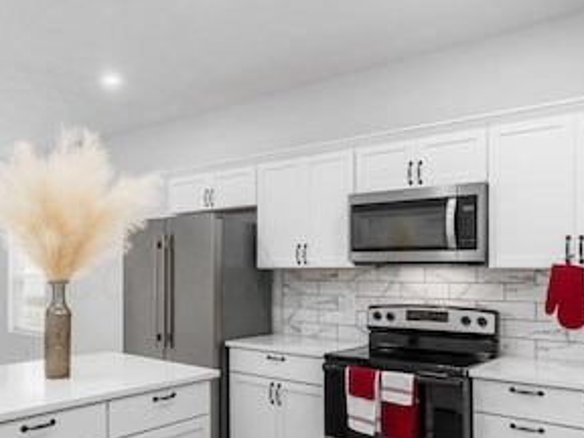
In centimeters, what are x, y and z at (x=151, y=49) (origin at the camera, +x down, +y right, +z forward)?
(-101, -87, 358)

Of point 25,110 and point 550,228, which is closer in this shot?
point 550,228

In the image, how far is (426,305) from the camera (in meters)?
3.56

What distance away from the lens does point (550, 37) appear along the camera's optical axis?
347cm

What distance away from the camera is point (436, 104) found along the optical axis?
3779 millimetres

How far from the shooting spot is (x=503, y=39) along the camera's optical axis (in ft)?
11.8

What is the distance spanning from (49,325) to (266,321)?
2064 millimetres

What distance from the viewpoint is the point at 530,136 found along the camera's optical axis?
3156mm

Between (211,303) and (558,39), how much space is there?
2.38 metres

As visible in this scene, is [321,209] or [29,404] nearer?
[29,404]

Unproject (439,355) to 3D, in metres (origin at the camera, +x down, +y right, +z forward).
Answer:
(0.76, 0.77, 3.32)

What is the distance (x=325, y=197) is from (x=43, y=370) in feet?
6.59

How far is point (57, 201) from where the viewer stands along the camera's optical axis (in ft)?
7.28

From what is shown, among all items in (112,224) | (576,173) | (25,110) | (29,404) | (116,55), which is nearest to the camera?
(29,404)

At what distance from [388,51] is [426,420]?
2151mm

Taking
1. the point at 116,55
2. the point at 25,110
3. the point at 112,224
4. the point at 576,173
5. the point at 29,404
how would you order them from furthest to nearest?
the point at 25,110 > the point at 116,55 > the point at 576,173 > the point at 112,224 > the point at 29,404

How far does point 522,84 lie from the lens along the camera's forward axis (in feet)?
11.5

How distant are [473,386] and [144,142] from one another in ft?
11.8

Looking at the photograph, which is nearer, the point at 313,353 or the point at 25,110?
the point at 313,353

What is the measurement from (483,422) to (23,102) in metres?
3.82

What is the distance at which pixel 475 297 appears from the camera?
11.5 ft

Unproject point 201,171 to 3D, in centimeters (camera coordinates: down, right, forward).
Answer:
(-34, -68, 432)

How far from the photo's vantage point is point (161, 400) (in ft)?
7.79
